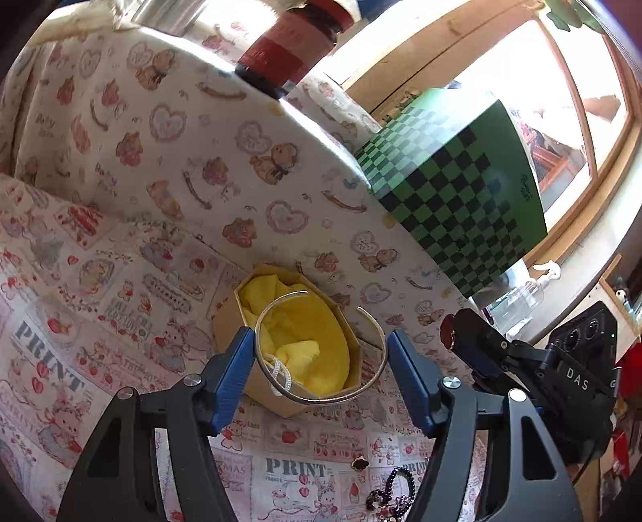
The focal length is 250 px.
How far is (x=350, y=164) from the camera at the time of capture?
0.190 metres

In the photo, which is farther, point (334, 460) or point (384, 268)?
point (384, 268)

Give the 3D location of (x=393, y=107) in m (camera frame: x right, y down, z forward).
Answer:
(0.103, -0.224, 0.279)

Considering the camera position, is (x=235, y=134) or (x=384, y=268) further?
(x=384, y=268)

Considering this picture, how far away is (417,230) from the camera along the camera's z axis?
191 millimetres

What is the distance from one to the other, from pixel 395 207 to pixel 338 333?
0.122 metres

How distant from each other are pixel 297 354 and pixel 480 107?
224 mm

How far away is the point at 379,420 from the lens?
0.228 m

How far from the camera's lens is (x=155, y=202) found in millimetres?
184

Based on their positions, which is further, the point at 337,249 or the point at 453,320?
the point at 337,249

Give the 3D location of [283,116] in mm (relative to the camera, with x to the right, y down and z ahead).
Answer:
(-26, -111, 154)

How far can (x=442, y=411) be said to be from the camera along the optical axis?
0.063 metres

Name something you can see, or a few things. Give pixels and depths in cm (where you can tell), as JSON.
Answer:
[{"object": "brown pill bottle", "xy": [293, 44]}, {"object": "black bead bracelet", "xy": [395, 488]}, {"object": "silver open bangle", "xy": [321, 396]}, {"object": "tan octagonal box", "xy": [229, 321], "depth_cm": 15.7}, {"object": "green checkered box", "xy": [462, 193], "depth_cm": 16.6}, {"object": "small dark earring", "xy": [359, 464], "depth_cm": 16.7}]

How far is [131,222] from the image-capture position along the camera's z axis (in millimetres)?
182

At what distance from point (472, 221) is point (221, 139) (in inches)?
8.54

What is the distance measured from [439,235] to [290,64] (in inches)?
7.43

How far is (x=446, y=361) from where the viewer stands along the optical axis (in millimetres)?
397

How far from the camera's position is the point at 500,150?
0.138 m
